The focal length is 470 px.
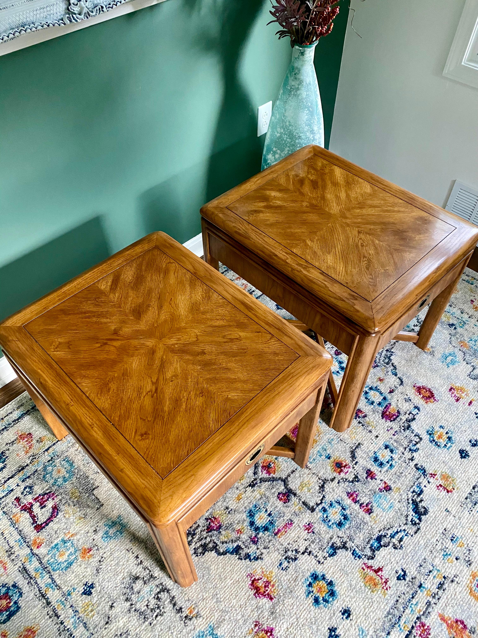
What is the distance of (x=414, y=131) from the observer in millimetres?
1893

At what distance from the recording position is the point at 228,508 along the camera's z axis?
4.16ft

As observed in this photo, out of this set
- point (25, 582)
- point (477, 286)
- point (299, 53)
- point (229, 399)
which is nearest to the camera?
point (229, 399)

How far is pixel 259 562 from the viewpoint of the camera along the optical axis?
1178mm

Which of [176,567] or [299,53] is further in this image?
[299,53]

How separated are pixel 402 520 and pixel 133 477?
0.78 metres

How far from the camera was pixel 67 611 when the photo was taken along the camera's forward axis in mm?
1111

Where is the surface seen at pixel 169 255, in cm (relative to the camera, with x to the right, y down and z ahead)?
(-18, -17, 124)

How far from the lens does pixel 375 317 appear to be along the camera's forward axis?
1063mm

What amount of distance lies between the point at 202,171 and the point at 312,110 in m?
0.44

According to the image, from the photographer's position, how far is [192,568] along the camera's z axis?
107 cm

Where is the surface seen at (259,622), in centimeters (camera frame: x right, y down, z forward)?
(5, 70, 109)

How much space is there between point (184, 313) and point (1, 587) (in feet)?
2.63

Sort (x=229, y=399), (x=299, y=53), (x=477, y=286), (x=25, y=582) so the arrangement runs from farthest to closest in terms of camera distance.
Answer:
(x=477, y=286) → (x=299, y=53) → (x=25, y=582) → (x=229, y=399)

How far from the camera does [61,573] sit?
116 centimetres

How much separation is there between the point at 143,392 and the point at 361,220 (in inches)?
29.4

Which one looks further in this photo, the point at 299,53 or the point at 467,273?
the point at 467,273

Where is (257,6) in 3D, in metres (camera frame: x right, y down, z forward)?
(0.06, -1.00, 1.51)

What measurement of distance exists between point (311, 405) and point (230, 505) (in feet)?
1.32

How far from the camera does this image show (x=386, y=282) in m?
1.14

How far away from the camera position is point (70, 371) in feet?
3.29

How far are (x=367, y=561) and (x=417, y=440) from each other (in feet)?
1.28

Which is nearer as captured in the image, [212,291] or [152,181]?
[212,291]
